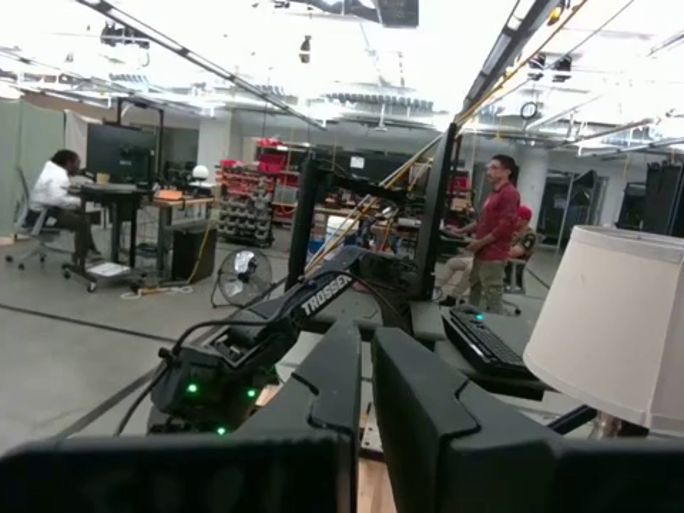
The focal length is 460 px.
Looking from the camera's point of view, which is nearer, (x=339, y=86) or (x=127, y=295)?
(x=127, y=295)

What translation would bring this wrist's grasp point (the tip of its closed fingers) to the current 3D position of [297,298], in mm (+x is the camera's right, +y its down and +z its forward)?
(-63, 32, 466)

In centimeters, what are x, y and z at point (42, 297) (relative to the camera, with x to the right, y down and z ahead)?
(-212.8, 28.8, 318.2)

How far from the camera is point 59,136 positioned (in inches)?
155.75

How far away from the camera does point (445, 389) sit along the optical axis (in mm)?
72

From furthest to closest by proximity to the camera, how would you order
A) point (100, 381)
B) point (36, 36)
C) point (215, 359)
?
point (36, 36)
point (100, 381)
point (215, 359)

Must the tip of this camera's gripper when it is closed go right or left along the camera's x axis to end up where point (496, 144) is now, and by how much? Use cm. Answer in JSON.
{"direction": "right", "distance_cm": 154.3}

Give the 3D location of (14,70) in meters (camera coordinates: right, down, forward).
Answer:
(-3.400, -1.932, 4.665)

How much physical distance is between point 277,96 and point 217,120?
72.1 cm

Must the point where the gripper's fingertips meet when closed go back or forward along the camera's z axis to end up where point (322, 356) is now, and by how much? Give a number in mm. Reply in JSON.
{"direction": "back", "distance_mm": 26}

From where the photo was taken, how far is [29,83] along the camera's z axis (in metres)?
4.721

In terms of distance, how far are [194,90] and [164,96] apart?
1.085 ft

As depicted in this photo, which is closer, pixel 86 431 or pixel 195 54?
pixel 86 431

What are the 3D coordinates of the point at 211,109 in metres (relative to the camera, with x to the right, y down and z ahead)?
(-1.391, -1.568, 4.876)

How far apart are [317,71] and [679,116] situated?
335.1 centimetres

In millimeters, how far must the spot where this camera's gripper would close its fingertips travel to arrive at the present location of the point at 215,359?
442

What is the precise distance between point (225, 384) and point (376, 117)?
4.402m

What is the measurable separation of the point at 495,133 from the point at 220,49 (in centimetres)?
288.5

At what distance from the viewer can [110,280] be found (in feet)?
11.643

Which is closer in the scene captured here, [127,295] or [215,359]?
[215,359]

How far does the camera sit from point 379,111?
4.619m

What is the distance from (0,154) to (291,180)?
2.627 metres

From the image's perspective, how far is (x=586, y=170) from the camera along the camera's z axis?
454.9 centimetres

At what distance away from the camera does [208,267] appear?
4211mm

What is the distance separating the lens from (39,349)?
2.488 meters

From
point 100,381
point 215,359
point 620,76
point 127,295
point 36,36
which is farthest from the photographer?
point 36,36

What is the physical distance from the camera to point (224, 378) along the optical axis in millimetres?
525
